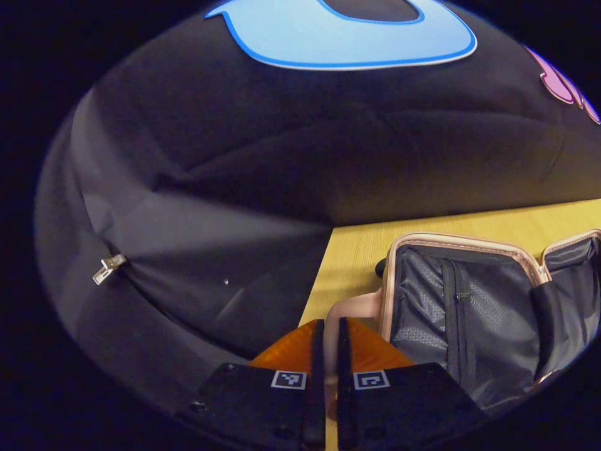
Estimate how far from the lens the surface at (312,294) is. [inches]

around 13.7 in

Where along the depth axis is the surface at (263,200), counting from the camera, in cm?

around 35.1 cm

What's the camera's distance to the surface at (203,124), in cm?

around 21.9 cm

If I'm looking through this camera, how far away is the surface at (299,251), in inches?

around 18.1 in

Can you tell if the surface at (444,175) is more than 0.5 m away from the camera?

no

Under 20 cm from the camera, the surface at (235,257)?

no

